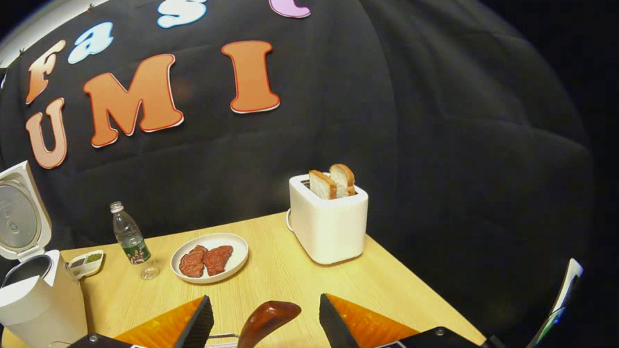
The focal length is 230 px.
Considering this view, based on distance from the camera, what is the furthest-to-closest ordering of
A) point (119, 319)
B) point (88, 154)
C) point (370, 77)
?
point (370, 77), point (88, 154), point (119, 319)

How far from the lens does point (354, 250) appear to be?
427 millimetres

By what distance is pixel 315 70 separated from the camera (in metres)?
0.722

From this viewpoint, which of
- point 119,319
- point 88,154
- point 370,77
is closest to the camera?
point 119,319

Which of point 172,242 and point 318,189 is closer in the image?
point 318,189

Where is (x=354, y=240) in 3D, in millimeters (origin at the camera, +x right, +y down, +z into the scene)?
(94, 146, 418)

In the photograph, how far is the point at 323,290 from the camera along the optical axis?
1.147 feet

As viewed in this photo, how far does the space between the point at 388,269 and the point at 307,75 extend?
69.8 cm

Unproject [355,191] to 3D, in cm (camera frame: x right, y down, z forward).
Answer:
(9.0, 3.7, 42.5)

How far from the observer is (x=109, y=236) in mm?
567

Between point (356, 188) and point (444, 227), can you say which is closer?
point (356, 188)

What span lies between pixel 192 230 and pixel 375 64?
1.021 meters

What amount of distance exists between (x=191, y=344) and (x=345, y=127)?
2.650ft

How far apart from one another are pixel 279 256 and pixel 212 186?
0.373 m

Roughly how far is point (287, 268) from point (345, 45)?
87.6cm

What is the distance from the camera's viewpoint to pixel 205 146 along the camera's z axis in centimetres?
65.1

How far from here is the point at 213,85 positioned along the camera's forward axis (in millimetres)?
616

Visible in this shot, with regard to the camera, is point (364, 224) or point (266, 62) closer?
point (364, 224)

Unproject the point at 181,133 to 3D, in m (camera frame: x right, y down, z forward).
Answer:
(-0.393, -0.158, 0.612)

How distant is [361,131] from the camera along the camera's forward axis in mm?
822

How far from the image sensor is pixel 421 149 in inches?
29.89

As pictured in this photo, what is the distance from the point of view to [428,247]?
0.746 meters

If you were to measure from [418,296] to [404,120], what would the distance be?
71.1 centimetres
